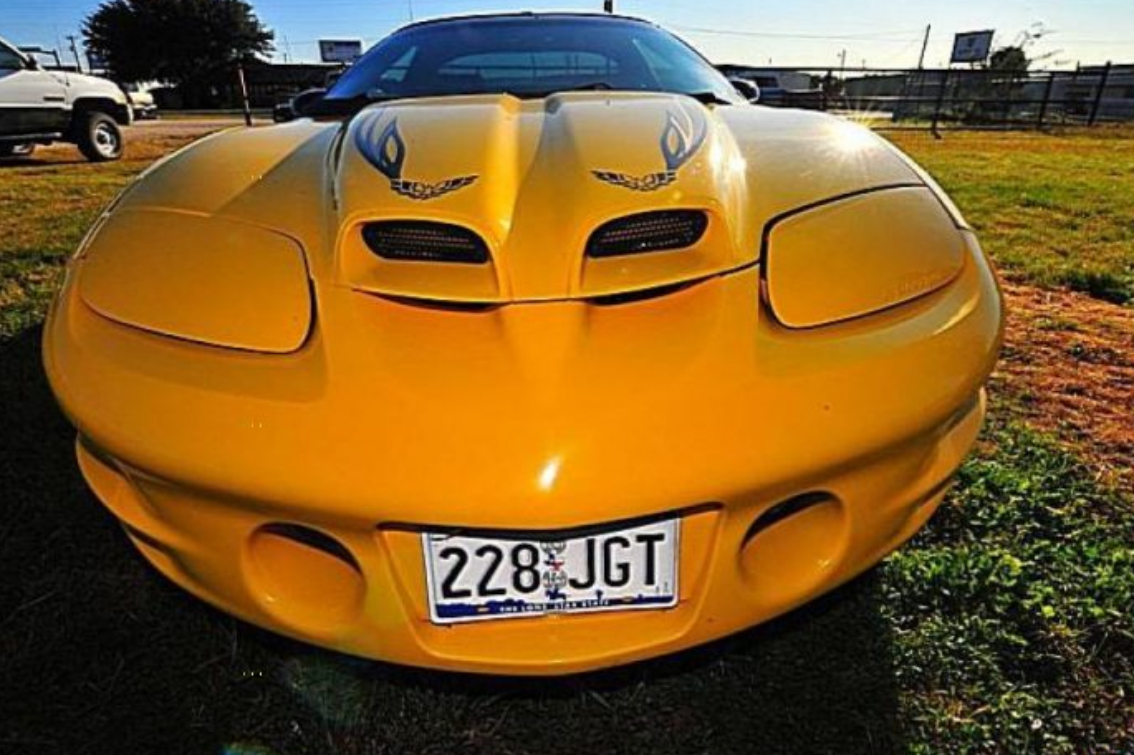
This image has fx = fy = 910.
1. Give me the depth of the pontiac firebird trans am. Measure in m. Tell me briefly.
1.64 meters.
2. Give an estimate of the distance between the windshield at (528, 60) and the pontiac firebird trans am at (522, 353). Measure in m. Tell me briefly.
1.88 meters
3. Which is the far one, the windshield at (528, 60) or pixel (477, 626)? Tell me briefly.
The windshield at (528, 60), I'd say.
